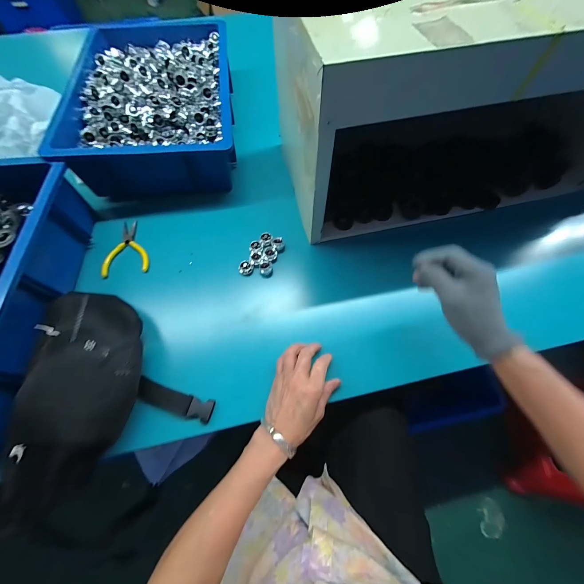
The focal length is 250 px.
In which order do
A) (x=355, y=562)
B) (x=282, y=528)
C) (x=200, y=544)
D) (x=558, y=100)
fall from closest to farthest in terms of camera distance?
(x=200, y=544)
(x=355, y=562)
(x=282, y=528)
(x=558, y=100)

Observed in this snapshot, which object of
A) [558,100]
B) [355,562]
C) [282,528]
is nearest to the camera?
[355,562]

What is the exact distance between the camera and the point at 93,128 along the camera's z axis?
47.9cm

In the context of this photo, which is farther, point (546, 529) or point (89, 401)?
point (546, 529)

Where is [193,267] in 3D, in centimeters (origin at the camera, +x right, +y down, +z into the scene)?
(-18.5, -4.5, 46.4)

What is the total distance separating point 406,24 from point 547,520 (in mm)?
1335

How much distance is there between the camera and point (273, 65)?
1.959 feet

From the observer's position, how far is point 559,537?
0.761 meters

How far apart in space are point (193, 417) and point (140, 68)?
63.8 cm

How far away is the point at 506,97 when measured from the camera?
29.3 cm

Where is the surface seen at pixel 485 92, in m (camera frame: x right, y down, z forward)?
(0.225, -0.233, 0.289)

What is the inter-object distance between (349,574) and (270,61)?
0.938 metres

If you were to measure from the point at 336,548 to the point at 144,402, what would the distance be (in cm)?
30.2

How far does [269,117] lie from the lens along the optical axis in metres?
0.592

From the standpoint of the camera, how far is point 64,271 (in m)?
0.408

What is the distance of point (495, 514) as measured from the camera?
0.871 meters

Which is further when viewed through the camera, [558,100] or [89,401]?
[558,100]

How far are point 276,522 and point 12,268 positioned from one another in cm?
51.3

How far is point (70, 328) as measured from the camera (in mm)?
343

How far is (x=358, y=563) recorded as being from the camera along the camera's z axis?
0.290 meters

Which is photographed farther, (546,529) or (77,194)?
(546,529)

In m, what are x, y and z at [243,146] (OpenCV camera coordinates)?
(-0.113, -0.338, 0.574)

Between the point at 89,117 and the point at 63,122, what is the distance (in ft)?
0.144
